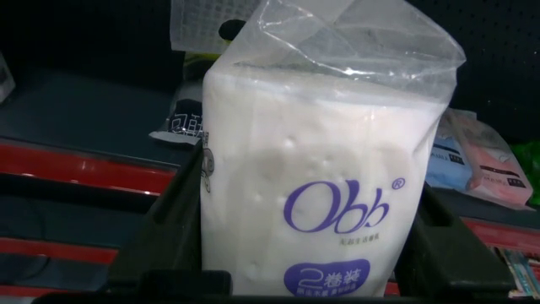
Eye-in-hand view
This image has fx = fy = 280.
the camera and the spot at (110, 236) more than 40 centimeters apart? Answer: Yep
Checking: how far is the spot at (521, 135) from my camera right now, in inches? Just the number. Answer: 26.3
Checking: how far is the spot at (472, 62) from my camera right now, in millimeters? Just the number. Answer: 538
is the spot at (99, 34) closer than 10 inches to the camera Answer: Nope
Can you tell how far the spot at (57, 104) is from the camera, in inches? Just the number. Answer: 14.7
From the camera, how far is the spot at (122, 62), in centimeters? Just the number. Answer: 43.7
